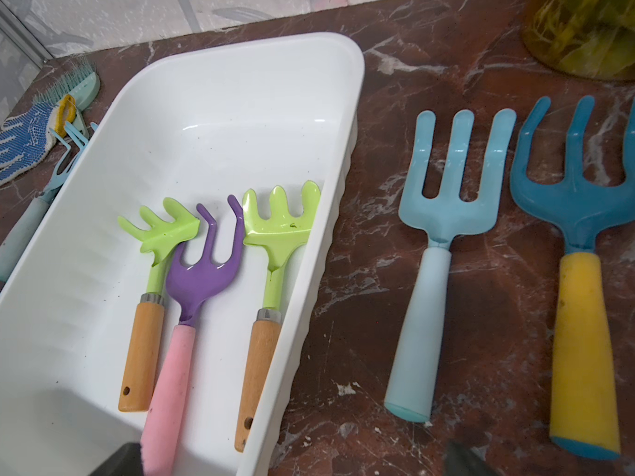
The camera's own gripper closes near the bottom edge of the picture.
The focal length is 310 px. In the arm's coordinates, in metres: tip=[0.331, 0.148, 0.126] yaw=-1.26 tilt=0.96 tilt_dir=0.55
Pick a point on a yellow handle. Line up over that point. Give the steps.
Yellow handle: pixel (584, 386)
Where the gripper would land: (352, 450)
Error right in the image ≈ 0.121 m
Error up in the image ≈ 0.028 m
Image right, in the arm's axes = (cos(yaw), sin(yaw)) = (cos(-1.26), sin(-1.26)) = (0.306, -0.952)
Image up, in the arm's axes = (-sin(yaw), cos(yaw)) = (0.952, 0.306)
Move = error right × image right + error up × image up = 0.121 × (0.306, -0.952) + 0.028 × (0.952, 0.306) = (0.064, -0.107) m
Target = tip + move = (0.331, 0.148) + (0.064, -0.107) = (0.395, 0.041) m
Length of the move = √(0.064² + (-0.107)²) = 0.125 m
Already lined up (within 0.02 m)? 0.125 ≥ 0.02, so no
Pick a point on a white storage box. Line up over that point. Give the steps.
White storage box: pixel (230, 119)
Where the gripper would land: (352, 450)
Error right in the image ≈ -0.105 m
Error up in the image ≈ 0.296 m
Image right, in the arm's axes = (cos(yaw), sin(yaw)) = (cos(-1.26), sin(-1.26)) = (0.306, -0.952)
Image up, in the arm's axes = (-sin(yaw), cos(yaw)) = (0.952, 0.306)
Move = error right × image right + error up × image up = -0.105 × (0.306, -0.952) + 0.296 × (0.952, 0.306) = (0.250, 0.191) m
Target = tip + move = (0.331, 0.148) + (0.250, 0.191) = (0.581, 0.339) m
Length of the move = √(0.250² + 0.191²) = 0.315 m
Already lined up (within 0.02 m)? 0.315 ≥ 0.02, so no
